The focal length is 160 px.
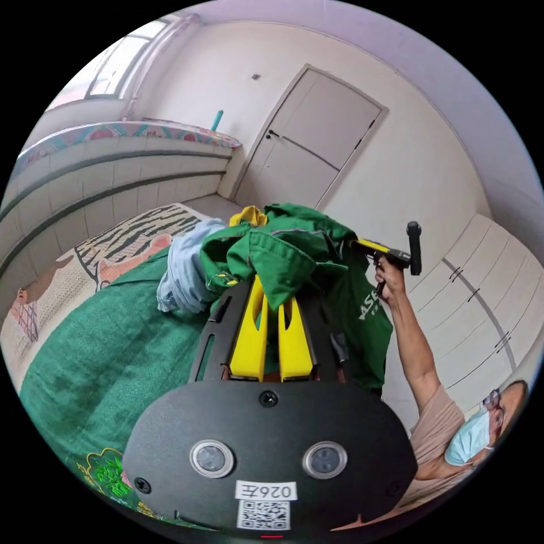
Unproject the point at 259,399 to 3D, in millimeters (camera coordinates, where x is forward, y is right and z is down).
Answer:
(47, -5, 43)

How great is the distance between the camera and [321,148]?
1.730 metres

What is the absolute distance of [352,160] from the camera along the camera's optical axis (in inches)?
66.91

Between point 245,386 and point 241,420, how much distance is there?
0.013 m

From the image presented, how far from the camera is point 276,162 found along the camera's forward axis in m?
1.996

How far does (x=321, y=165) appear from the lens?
1.891 meters

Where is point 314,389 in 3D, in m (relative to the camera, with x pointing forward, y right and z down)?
(0.049, 0.015, 0.041)

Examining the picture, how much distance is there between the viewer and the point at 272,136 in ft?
5.724

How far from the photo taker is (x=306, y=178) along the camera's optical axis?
206.2 cm

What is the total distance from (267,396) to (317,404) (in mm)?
18

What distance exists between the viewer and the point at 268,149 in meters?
1.885

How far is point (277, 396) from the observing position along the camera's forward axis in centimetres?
4.7

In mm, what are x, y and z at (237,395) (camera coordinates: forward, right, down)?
(47, -13, 42)

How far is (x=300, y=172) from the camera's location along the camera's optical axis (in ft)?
6.661
